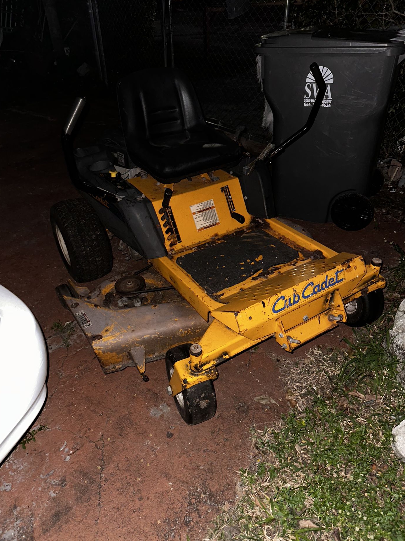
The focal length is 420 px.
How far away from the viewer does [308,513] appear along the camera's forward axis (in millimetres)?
1975

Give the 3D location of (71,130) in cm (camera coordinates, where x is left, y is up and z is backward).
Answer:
(99, 106, -314)

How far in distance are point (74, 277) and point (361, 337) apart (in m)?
2.20

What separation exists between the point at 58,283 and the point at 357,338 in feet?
7.91

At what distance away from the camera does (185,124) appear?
3.41m

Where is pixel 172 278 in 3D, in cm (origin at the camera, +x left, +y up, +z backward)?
(20, -5, -276)

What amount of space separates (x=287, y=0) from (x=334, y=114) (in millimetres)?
1656

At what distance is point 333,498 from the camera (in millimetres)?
1999

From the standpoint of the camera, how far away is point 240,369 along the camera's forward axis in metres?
2.76

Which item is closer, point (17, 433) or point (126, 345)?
point (17, 433)

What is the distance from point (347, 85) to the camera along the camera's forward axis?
10.7ft

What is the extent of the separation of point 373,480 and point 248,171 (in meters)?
2.11

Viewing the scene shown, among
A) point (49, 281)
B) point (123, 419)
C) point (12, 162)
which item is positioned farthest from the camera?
point (12, 162)

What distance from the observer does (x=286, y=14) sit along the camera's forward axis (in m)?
4.24

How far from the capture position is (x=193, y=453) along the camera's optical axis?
227 cm

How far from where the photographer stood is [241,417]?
2.45 m

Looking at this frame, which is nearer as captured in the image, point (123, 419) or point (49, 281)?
point (123, 419)

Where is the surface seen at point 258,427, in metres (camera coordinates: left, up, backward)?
(-0.32, -0.90, -2.38)

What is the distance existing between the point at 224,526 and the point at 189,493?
0.23m

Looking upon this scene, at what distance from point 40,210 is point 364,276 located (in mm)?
3524

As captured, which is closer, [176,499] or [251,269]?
[176,499]

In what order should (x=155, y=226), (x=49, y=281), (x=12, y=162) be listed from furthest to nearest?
(x=12, y=162), (x=49, y=281), (x=155, y=226)

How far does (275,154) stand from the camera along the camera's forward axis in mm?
3140
